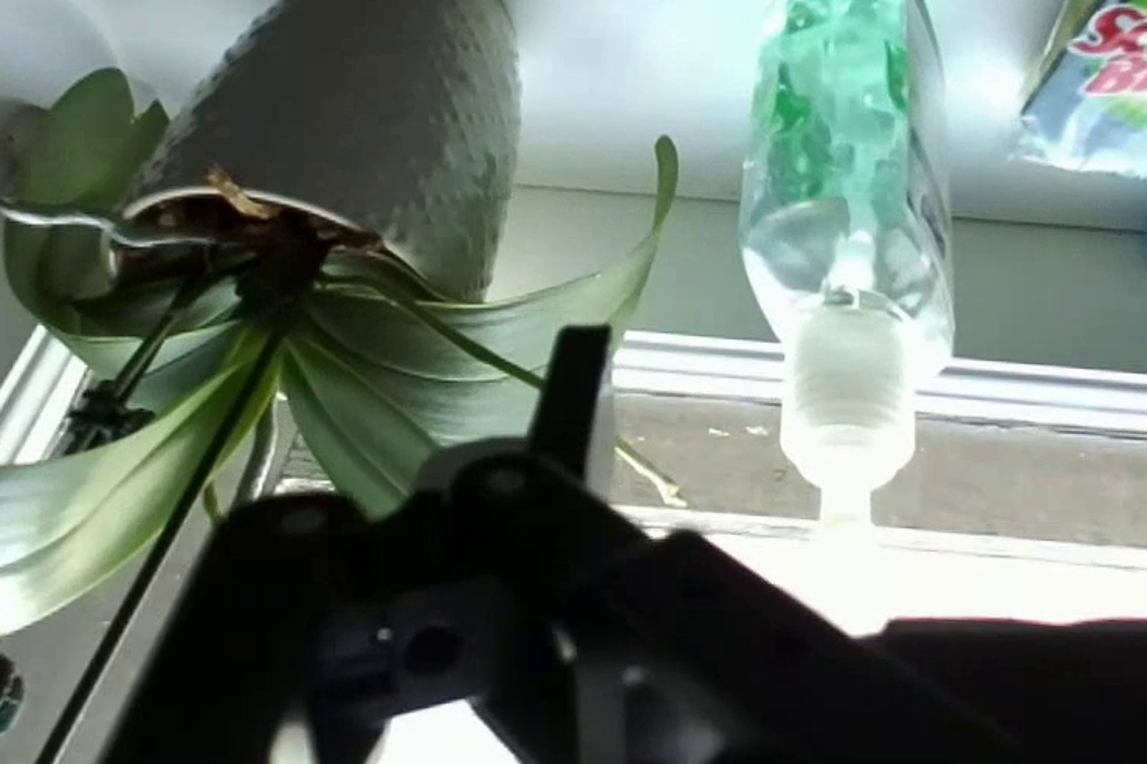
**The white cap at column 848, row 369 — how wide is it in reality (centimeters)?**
2.5 cm

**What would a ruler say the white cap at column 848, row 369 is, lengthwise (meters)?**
0.042 m

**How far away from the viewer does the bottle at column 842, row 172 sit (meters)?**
0.237 m

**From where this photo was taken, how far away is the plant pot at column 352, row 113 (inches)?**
10.1 in

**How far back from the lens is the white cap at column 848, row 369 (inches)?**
8.5 in

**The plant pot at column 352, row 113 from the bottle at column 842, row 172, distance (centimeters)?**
11.0 cm

